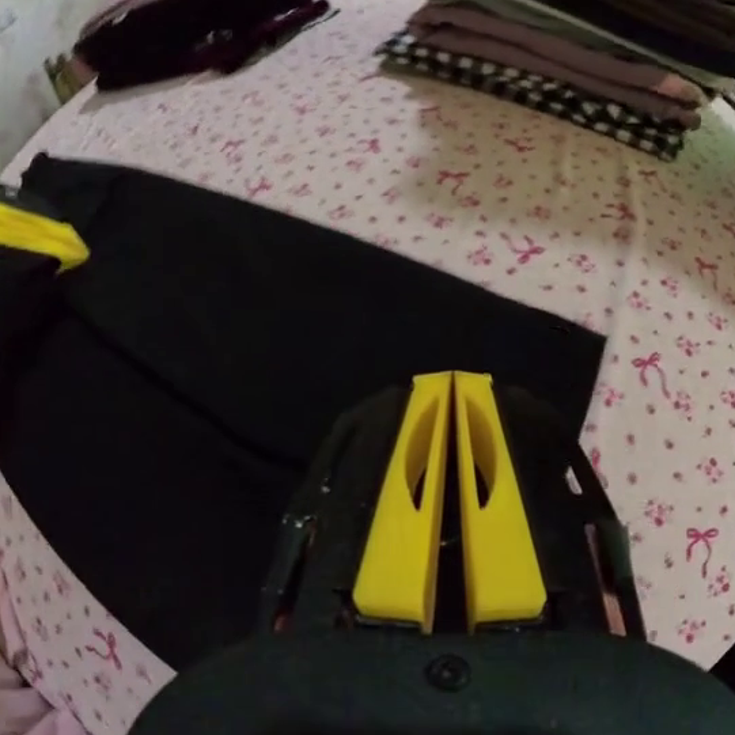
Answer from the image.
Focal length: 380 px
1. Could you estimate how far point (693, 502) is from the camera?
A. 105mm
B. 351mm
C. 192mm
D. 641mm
C.
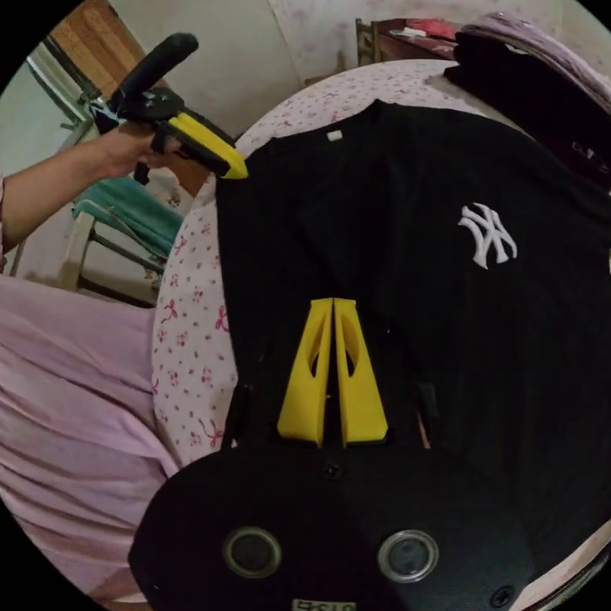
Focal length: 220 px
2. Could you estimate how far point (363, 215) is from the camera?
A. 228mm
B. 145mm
A.
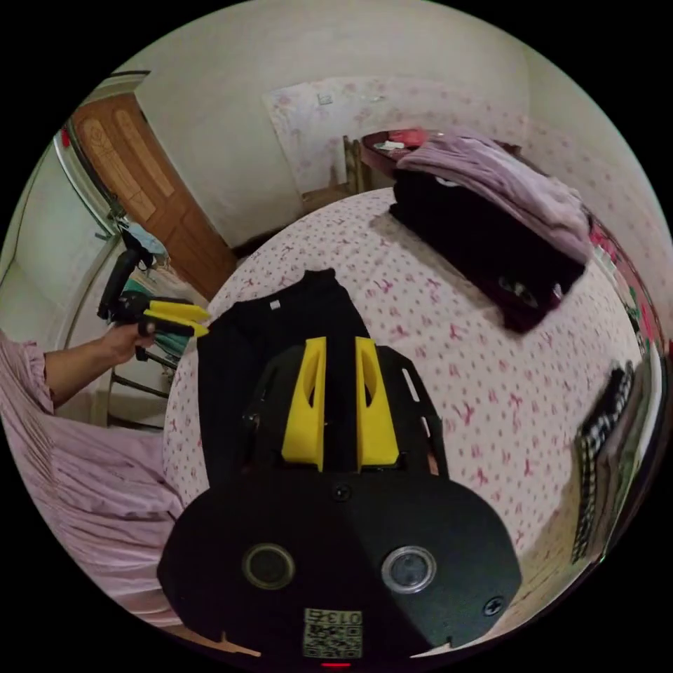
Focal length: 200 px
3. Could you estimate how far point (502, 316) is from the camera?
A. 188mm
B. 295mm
B.
